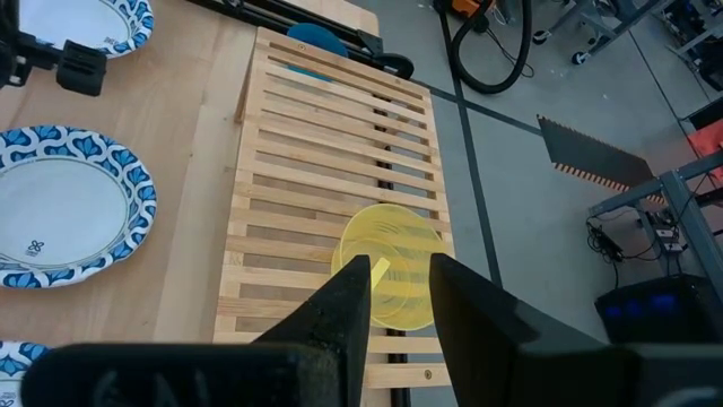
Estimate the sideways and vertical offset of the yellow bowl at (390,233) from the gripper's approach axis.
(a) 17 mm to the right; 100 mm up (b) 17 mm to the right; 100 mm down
(b)
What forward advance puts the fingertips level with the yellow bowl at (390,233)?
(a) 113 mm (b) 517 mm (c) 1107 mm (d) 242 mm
(d)
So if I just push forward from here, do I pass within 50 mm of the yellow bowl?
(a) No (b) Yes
(a)
